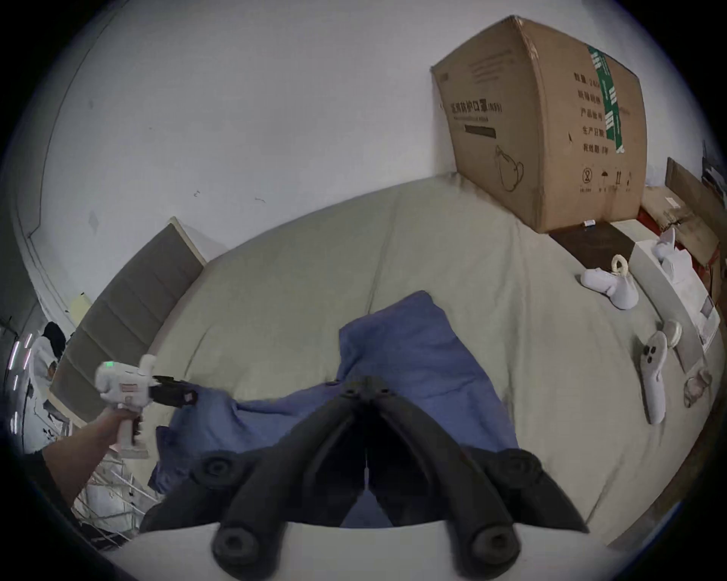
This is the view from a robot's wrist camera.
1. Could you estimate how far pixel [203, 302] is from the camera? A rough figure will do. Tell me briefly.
Approximately 0.69 metres.
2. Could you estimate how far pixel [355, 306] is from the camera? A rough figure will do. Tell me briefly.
Approximately 0.40 metres.
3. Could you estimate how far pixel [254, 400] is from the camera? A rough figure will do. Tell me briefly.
Approximately 0.31 metres.
